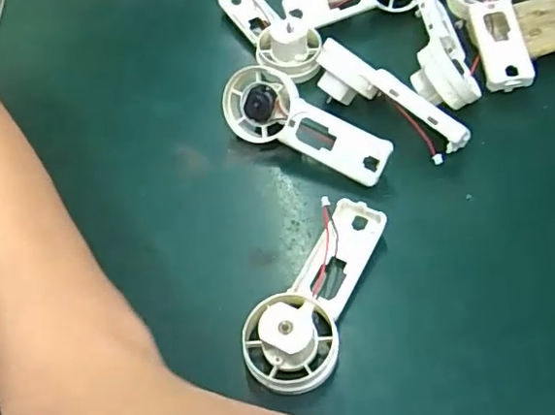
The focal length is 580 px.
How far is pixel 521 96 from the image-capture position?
321mm

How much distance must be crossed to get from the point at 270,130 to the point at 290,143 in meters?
0.018

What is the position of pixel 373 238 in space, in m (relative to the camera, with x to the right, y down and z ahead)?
(0.044, 0.014, 0.270)

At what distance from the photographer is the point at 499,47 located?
1.046ft

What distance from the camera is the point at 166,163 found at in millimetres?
311

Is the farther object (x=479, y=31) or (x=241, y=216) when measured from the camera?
(x=479, y=31)

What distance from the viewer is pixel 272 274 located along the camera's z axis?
270mm

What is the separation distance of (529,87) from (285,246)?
165 millimetres

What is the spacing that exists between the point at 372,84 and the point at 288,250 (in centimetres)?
9.9

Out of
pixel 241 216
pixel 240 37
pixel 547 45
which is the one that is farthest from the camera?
pixel 240 37

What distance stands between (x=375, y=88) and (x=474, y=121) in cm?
5.6

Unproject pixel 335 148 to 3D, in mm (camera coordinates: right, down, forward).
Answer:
(29, -29, 291)

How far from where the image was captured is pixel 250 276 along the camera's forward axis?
270 mm

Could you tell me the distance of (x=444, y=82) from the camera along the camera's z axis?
29.8 cm

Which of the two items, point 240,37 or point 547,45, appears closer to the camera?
point 547,45

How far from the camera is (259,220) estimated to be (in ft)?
0.942

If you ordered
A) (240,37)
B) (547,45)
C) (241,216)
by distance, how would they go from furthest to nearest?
(240,37) → (547,45) → (241,216)

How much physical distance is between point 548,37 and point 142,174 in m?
0.242

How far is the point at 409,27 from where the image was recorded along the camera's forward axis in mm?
365

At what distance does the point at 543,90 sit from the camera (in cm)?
32.3

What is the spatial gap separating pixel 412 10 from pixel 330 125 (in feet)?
0.415

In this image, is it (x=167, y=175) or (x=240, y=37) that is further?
(x=240, y=37)

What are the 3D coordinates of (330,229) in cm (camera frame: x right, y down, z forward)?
(2.4, 1.0, 26.9)
